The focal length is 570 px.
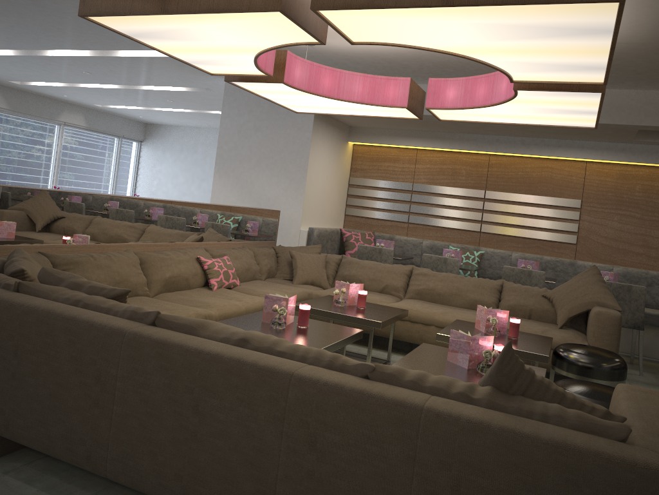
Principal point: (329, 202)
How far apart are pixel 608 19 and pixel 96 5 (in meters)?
2.28

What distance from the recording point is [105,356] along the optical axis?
6.20 feet

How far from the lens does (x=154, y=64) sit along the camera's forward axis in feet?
21.6

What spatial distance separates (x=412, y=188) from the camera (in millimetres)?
7250

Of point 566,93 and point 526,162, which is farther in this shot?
point 526,162

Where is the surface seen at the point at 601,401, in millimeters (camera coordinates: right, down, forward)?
(1157, 847, 2421)

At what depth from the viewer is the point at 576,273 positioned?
628 cm

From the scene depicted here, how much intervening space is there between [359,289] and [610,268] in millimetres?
3420

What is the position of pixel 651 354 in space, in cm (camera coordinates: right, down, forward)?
(324, 153, 571)

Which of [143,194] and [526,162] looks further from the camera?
[143,194]

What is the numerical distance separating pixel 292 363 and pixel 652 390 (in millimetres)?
1242

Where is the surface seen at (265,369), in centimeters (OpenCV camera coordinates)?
(-19, 49, 167)

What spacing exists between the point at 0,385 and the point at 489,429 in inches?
68.2

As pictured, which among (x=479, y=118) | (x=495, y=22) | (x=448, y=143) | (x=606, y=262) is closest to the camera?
(x=495, y=22)

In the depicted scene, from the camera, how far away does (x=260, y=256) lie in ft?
16.7

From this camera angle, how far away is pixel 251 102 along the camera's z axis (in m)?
6.76

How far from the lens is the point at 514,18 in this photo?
2164 millimetres

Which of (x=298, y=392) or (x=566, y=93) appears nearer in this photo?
(x=298, y=392)

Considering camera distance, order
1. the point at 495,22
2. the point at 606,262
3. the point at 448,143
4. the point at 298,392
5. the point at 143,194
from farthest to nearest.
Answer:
1. the point at 143,194
2. the point at 448,143
3. the point at 606,262
4. the point at 495,22
5. the point at 298,392

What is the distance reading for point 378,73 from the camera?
5720 millimetres

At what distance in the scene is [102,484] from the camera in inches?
82.1

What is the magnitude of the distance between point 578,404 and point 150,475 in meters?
1.31

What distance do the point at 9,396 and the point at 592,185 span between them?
19.9 ft
